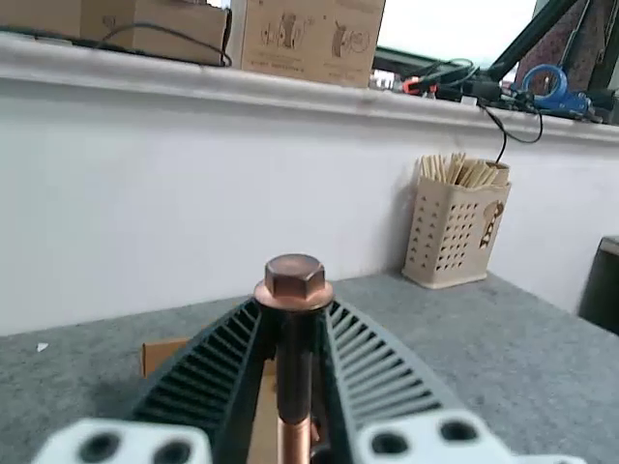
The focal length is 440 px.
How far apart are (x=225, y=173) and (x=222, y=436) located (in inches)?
17.33

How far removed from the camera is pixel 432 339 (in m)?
0.52

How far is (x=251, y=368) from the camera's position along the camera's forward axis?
103 mm

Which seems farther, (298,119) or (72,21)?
(298,119)

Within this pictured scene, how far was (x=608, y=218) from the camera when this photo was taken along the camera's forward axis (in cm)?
98.8

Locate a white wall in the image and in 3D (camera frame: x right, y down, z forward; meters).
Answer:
[145,193], at (-0.172, -0.040, 0.458)

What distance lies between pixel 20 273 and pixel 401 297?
0.46 meters

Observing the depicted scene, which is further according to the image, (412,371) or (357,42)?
(357,42)

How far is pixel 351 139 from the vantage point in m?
0.58

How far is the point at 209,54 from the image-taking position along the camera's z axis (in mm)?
417

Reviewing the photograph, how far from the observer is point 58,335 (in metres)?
0.44

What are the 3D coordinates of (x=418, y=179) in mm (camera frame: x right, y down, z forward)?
(169, -82, 675)

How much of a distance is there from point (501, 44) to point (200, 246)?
1.02 meters

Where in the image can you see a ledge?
(145,60)

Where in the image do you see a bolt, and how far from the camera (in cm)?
[293,278], 11.6 cm

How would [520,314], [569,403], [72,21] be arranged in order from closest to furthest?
[72,21], [569,403], [520,314]

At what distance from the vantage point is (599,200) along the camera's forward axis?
93.4 centimetres

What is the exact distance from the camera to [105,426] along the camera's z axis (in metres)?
0.07

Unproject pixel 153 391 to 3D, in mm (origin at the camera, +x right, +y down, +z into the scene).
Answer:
(-31, 32, 88)

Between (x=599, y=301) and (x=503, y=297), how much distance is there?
2.046ft
